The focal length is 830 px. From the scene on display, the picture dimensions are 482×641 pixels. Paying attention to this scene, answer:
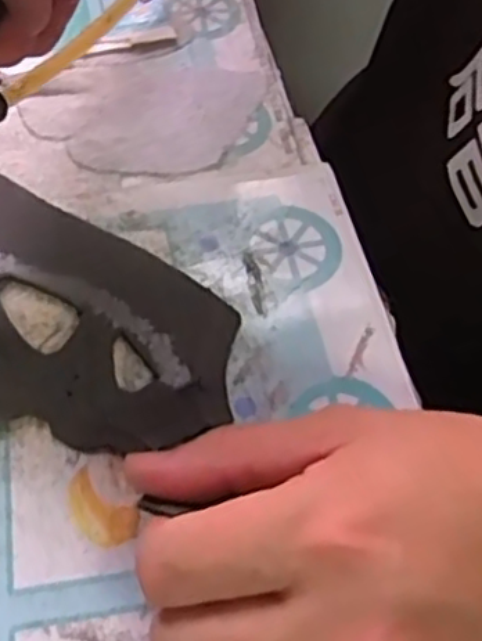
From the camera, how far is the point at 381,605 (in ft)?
0.72

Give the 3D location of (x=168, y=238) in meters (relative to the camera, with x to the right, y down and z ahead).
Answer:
(-0.030, -0.034, 0.341)

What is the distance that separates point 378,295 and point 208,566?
5.58 inches

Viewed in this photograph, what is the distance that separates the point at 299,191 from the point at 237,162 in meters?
0.03

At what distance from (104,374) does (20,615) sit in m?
0.08

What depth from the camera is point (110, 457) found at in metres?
0.29

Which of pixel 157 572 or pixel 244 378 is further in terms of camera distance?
pixel 244 378

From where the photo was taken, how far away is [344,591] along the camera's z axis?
0.22m

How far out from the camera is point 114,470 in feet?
0.96

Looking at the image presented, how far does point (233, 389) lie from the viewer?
309mm

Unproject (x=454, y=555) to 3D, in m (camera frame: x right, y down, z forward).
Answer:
(0.053, 0.057, 0.228)

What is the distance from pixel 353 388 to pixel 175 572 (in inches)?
4.30

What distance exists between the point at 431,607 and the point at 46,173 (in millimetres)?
227

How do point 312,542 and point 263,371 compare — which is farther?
point 263,371

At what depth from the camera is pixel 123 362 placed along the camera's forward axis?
1.023ft

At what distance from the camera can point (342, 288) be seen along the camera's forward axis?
0.33 meters

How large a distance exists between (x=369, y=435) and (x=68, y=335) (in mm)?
122

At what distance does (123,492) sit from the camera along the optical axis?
11.33 inches

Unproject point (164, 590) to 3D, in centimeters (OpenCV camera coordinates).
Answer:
(-2.1, 6.9, 23.1)

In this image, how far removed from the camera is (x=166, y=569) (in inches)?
8.89
